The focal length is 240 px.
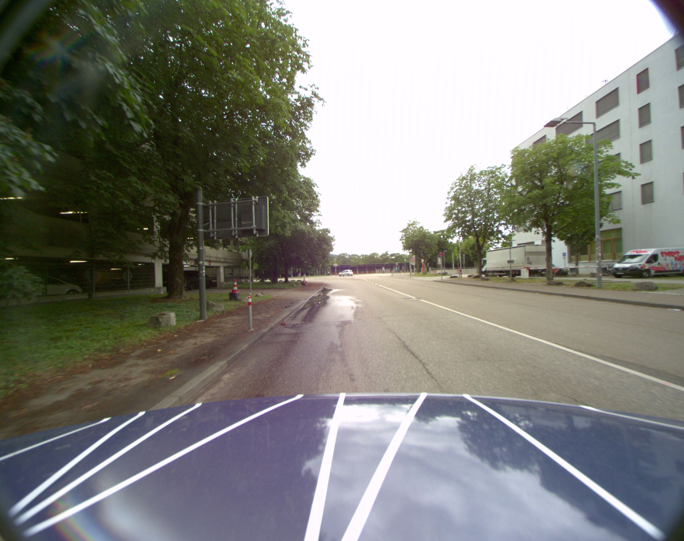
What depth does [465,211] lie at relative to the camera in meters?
23.0

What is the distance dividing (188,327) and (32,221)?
4090mm

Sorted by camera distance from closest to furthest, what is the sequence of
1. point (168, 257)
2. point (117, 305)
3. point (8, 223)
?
point (8, 223)
point (117, 305)
point (168, 257)

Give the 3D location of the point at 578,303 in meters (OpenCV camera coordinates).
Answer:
(8.92, 1.15, 9.13)

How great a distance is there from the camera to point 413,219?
156 ft

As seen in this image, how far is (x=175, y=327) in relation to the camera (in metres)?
7.02

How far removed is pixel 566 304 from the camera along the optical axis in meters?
9.05

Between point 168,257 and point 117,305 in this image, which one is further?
point 168,257

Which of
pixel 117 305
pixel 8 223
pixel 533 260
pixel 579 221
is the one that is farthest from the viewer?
pixel 533 260

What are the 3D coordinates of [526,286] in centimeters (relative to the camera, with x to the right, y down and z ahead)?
(1115, 81, 1464)

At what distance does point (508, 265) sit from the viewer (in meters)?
27.3

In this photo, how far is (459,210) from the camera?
82.4 ft

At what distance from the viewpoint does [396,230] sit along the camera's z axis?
44639mm

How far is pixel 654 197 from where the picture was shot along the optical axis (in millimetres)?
22227

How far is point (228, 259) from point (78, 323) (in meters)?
17.9

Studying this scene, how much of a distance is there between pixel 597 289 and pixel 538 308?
20.5 feet

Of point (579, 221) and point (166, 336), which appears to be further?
point (579, 221)

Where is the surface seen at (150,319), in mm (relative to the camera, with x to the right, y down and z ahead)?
(-6178, 1479, 7710)

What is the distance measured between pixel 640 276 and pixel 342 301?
25.3 m

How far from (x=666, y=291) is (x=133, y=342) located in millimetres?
18468

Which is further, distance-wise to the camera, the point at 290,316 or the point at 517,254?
the point at 517,254

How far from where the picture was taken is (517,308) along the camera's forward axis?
863cm

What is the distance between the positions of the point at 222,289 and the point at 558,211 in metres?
27.4
